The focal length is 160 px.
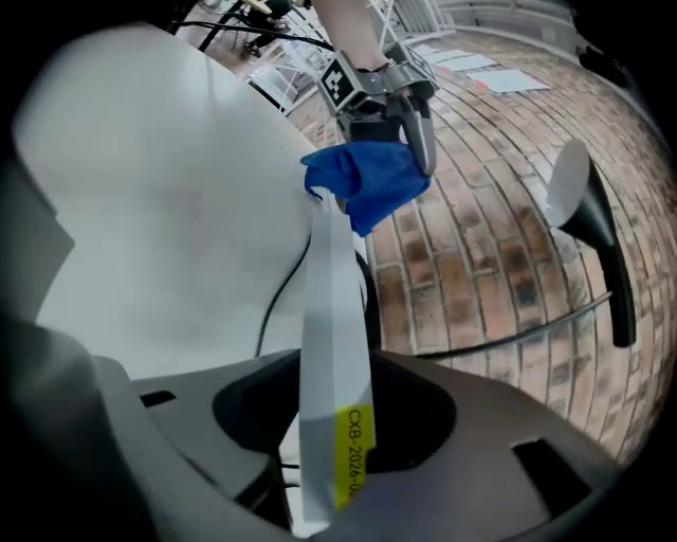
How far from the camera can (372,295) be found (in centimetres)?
30.5

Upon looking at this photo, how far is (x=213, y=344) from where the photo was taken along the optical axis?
0.086 metres

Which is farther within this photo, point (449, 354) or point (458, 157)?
point (458, 157)

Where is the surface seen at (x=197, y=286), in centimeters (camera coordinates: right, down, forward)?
(-9.6, 1.2, 8.8)

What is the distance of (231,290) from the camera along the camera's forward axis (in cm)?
10.8

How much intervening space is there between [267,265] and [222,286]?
0.046 m

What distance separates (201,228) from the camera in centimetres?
9.6

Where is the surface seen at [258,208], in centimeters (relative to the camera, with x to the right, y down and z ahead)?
(-7.9, -6.0, 14.5)

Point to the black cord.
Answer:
(272, 303)

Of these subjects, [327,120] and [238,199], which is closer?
[238,199]

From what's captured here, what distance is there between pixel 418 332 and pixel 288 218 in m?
0.288

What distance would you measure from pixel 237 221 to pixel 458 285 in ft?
1.104

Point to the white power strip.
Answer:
(330, 308)

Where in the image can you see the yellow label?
[354,456]

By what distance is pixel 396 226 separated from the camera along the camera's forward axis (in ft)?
1.124

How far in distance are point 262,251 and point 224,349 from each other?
0.291ft

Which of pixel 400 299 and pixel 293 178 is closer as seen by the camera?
pixel 293 178

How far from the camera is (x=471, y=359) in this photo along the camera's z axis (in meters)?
0.201

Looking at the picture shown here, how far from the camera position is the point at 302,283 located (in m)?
0.173

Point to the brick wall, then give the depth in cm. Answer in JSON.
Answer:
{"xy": [476, 245], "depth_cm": 23.9}

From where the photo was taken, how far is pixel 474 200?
0.829 ft
